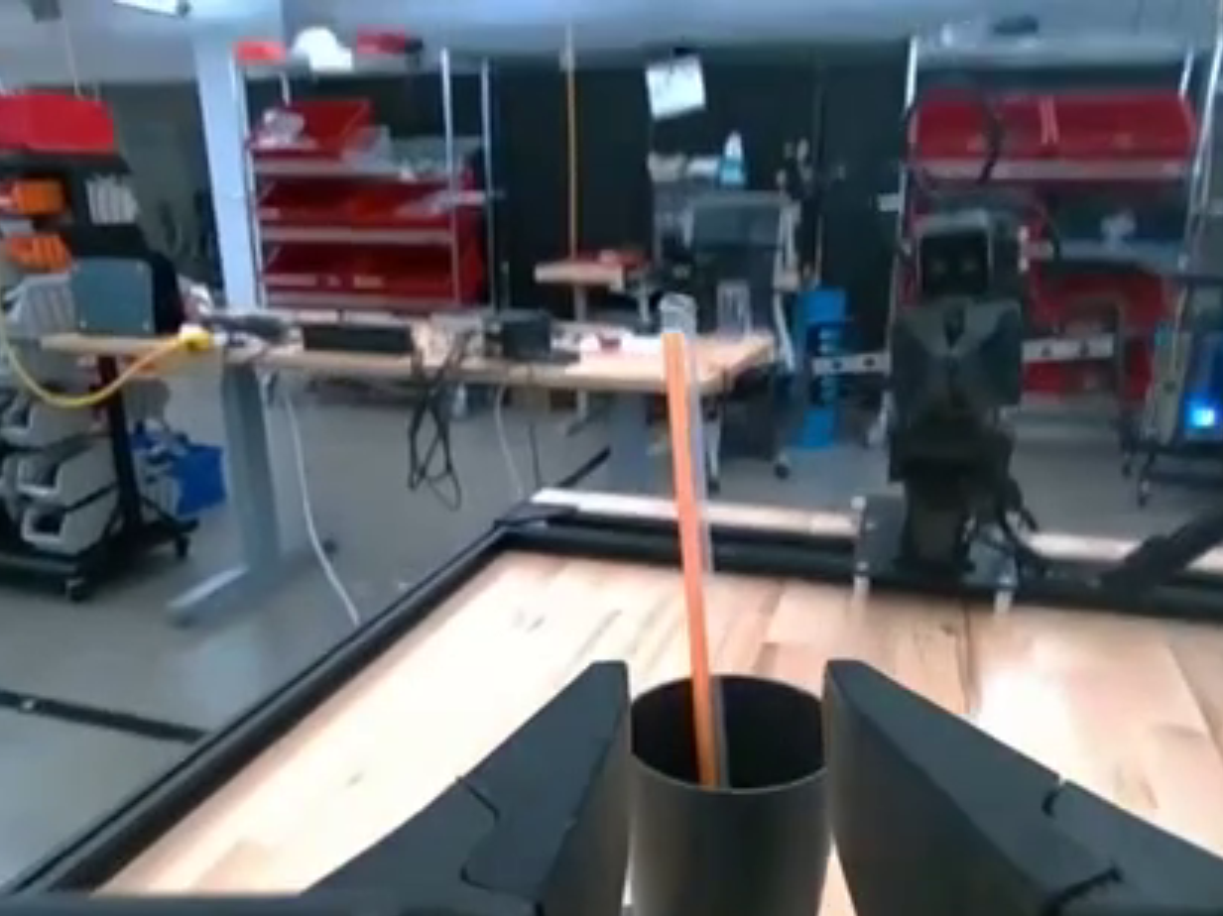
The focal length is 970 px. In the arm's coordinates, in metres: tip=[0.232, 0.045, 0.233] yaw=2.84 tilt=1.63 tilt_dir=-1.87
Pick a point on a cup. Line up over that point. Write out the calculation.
Cup: at (724, 863)
Spot straight below the gripper: below the image
Error right in the image ~ 0.018 m
Error up in the image ~ 0.157 m
Image right, in the arm's axes = (cos(yaw), sin(yaw)) = (cos(2.84), sin(2.84)) = (-0.955, 0.297)
Image up, in the arm's axes = (-sin(yaw), cos(yaw)) = (-0.297, -0.955)
Move = error right * image right + error up * image up = 0.018 * (-0.955, 0.297) + 0.157 * (-0.297, -0.955) = (-0.064, -0.145) m
Goal = tip + move = (0.232, 0.045) + (-0.064, -0.145) = (0.168, -0.100) m
Length of the move = sqrt((-0.064)**2 + (-0.145)**2) = 0.158 m
Lined up to begin with (within 0.02 m)? 0.158 >= 0.02, so no
